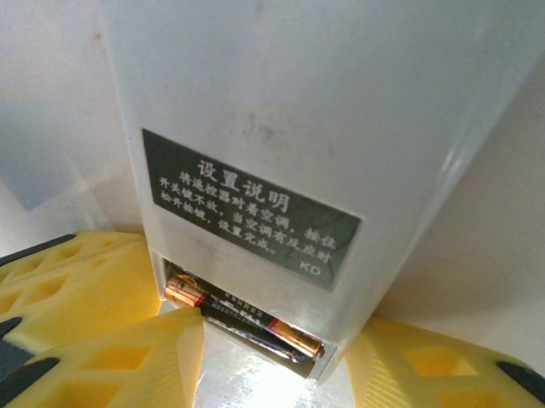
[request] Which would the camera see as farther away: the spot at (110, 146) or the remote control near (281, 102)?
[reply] spot at (110, 146)
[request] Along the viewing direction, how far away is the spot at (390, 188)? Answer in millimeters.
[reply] 40
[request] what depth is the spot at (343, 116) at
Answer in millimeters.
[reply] 37
